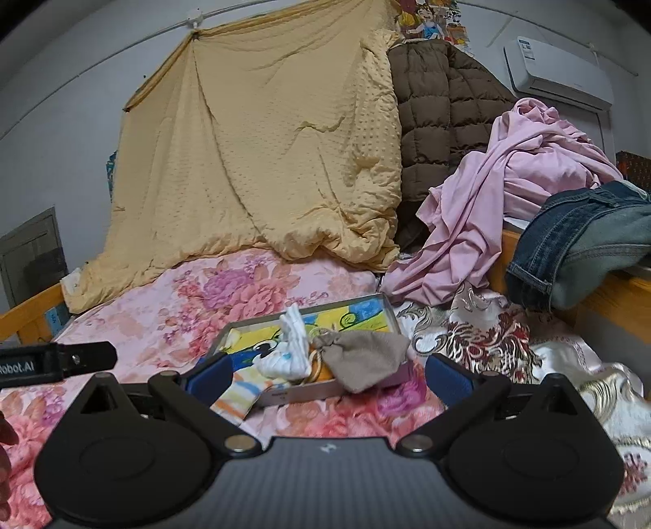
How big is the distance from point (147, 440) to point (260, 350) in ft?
1.761

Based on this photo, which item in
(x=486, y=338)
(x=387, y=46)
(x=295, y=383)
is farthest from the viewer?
(x=387, y=46)

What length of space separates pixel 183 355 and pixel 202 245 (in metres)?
0.338

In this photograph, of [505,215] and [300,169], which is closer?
[505,215]

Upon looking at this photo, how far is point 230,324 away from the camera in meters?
0.632

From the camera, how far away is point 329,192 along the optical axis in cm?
88.2

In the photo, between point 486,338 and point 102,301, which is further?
point 102,301

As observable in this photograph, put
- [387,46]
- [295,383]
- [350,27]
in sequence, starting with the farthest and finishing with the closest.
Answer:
[350,27] > [387,46] > [295,383]

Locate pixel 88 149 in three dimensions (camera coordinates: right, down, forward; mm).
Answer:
(-1227, -677, 1054)

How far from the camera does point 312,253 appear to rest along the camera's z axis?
74.6cm

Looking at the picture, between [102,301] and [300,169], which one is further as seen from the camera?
[300,169]

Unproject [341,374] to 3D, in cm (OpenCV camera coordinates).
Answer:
(1.5, 11.4, 36.0)

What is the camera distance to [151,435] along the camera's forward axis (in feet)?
0.168

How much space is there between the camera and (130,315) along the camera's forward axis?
0.642 metres

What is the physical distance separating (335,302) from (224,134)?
747 mm

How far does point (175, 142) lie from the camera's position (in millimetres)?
894

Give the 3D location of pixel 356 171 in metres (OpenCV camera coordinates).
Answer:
(0.074, -0.306, 0.795)

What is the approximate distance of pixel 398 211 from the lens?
76.4cm

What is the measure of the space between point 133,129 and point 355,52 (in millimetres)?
990

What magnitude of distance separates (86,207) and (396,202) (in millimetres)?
1492

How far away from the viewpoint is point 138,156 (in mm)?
1004

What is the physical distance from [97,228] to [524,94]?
2.251 meters

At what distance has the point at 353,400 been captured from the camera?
1.230 feet
